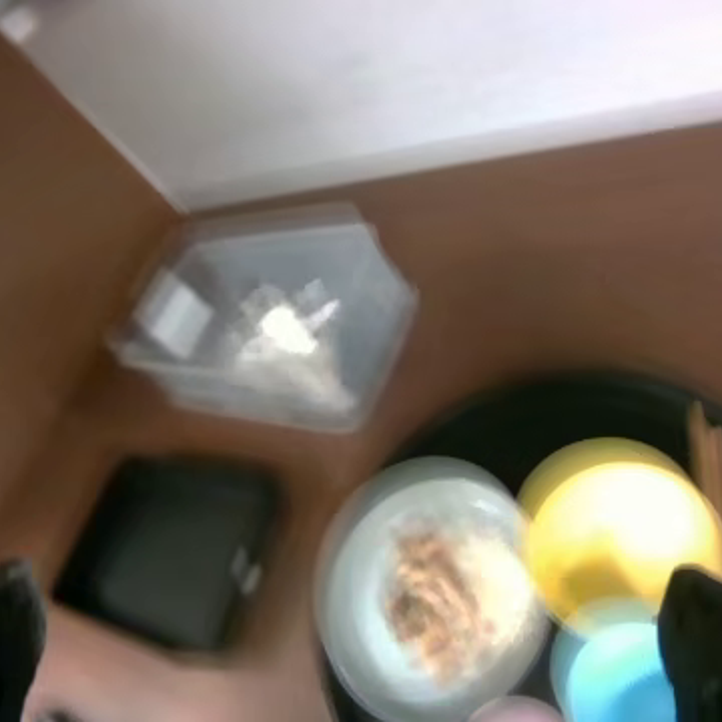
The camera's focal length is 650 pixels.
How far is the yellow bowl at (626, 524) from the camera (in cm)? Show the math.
True size ≈ 12.0 cm
Edge pixels: (531, 577), (708, 504)
Size in the image = √((708 - 531)² + (577 - 504)²) = 191 px
Distance from the camera = focal length · true size / size in the image = 650 · 12.0 / 191 = 40.8 cm
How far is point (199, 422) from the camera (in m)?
0.804
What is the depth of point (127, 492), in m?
0.786
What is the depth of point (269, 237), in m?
0.759
